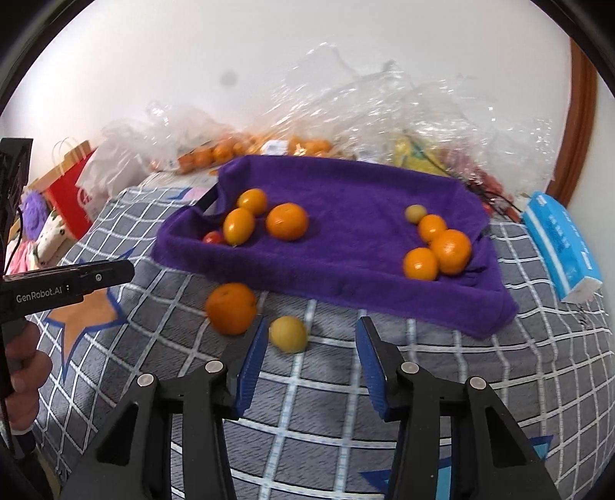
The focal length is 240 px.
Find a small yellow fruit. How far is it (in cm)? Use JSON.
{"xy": [288, 334], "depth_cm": 15.8}
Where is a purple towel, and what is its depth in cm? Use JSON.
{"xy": [346, 200], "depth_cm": 29.6}
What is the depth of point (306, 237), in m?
0.249
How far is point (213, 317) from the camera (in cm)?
16.6
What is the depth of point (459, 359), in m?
0.149
